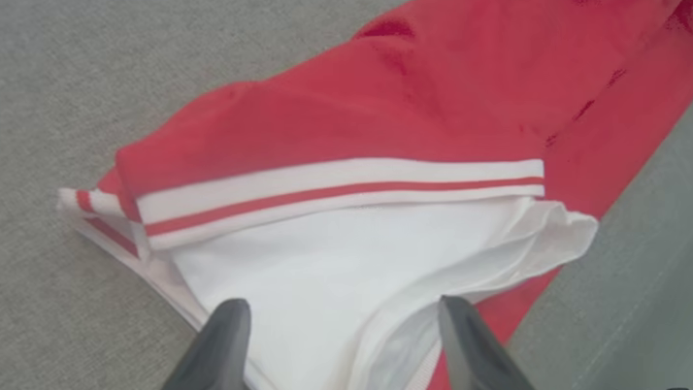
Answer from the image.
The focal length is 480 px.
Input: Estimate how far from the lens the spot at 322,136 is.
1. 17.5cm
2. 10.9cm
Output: 1
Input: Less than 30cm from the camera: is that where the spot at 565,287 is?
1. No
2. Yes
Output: 2
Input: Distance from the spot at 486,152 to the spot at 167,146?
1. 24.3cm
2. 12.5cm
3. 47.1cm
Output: 2
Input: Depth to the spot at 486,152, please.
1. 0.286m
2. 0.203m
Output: 2
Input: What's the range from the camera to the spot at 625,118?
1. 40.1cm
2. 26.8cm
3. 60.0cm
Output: 2
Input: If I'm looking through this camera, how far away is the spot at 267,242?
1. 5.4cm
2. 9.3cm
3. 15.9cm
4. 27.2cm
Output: 3
